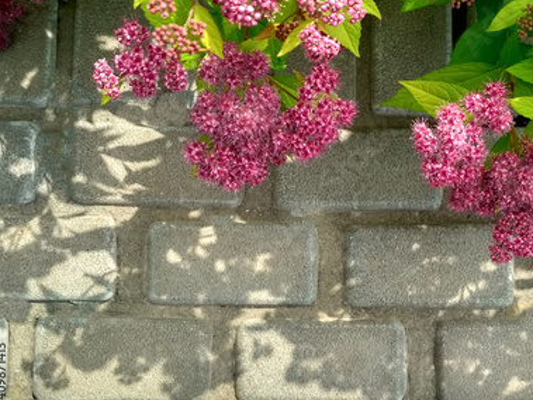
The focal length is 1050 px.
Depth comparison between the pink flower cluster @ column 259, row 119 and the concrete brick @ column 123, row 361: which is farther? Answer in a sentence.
Looking at the pink flower cluster @ column 259, row 119 and the concrete brick @ column 123, row 361, the one further back is the concrete brick.
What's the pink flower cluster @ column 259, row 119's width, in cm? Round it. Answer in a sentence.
Width-wise, the pink flower cluster @ column 259, row 119 comes in at 15cm.
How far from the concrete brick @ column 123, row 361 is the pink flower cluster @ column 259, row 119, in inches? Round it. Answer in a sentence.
The distance from the pink flower cluster @ column 259, row 119 to the concrete brick @ column 123, row 361 is 16in.
